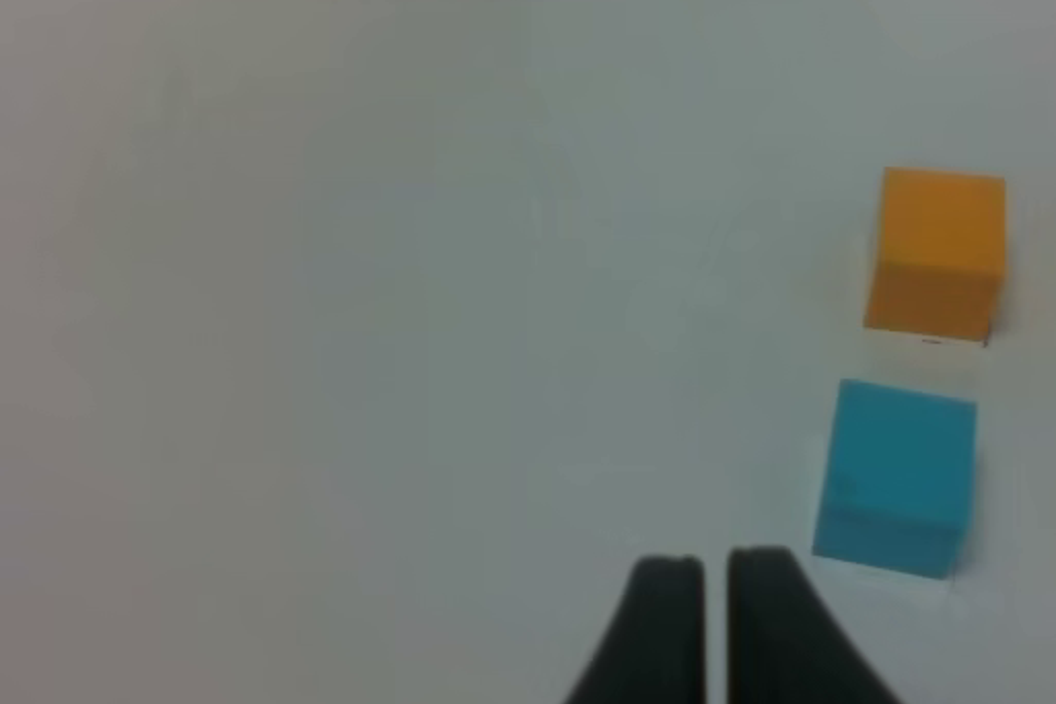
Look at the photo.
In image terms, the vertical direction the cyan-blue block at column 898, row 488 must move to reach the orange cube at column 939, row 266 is up.
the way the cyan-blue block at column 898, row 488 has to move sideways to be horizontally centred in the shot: left.
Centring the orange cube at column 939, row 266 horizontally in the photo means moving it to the left.
